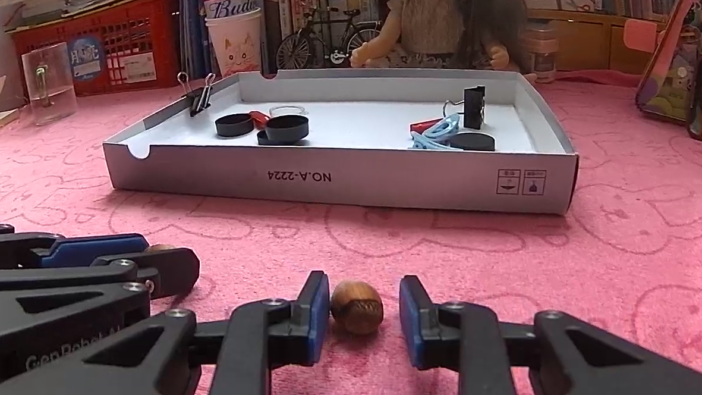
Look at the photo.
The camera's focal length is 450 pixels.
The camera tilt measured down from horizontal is 27°.
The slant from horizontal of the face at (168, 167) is 88°.
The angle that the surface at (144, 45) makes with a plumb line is 2°.
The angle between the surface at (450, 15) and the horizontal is 86°.
